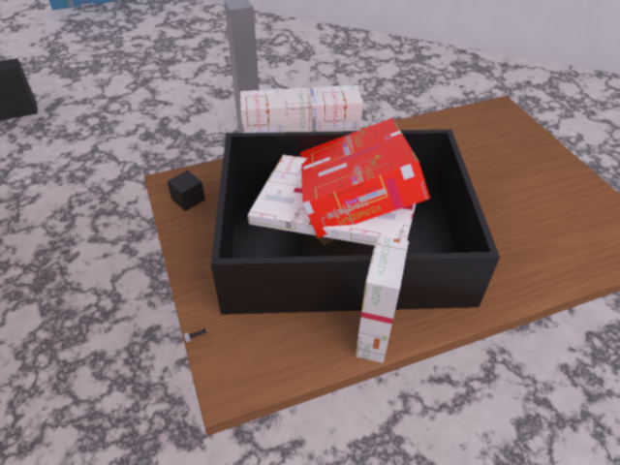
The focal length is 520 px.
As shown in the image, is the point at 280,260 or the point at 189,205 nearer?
the point at 280,260

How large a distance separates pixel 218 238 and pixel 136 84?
228.8 centimetres

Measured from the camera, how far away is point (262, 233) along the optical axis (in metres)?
0.91

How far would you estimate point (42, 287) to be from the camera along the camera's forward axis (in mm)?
1839

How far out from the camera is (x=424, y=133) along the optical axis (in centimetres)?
92.5

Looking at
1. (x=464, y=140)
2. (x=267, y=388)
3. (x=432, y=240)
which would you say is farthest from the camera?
(x=464, y=140)

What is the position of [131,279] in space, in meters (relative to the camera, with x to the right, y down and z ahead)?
(-0.636, 0.167, 1.866)

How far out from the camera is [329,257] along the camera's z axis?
28.55 inches

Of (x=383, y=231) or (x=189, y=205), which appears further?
(x=189, y=205)

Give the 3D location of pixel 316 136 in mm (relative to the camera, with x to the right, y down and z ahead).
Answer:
(11, -169, 920)

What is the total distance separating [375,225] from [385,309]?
152mm

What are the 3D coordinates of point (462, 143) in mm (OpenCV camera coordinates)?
(321, -186, 1101)

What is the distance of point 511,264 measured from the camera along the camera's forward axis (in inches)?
34.44

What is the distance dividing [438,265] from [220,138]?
1870 millimetres

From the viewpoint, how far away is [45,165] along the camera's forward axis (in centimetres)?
229.5

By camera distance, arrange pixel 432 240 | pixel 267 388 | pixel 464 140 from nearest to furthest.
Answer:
pixel 267 388 → pixel 432 240 → pixel 464 140

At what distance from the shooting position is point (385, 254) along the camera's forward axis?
2.156ft

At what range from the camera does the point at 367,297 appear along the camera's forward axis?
648 mm

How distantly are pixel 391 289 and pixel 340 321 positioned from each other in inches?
7.53

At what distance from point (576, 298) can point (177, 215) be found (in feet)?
2.25

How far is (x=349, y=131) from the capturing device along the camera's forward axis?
926mm

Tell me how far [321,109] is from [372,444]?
3.265 feet

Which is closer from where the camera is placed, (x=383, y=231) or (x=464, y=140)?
(x=383, y=231)
